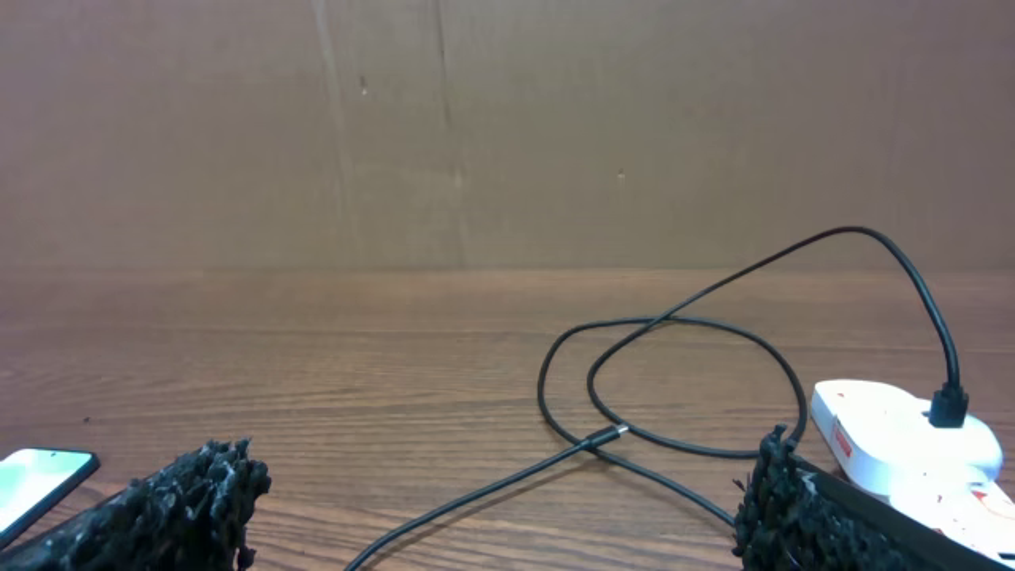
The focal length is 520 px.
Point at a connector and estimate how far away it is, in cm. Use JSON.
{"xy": [949, 405], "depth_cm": 26.3}
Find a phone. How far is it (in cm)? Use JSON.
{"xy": [43, 473], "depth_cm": 36.3}
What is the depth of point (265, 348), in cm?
51.7
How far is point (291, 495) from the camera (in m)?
0.34
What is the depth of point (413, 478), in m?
0.34
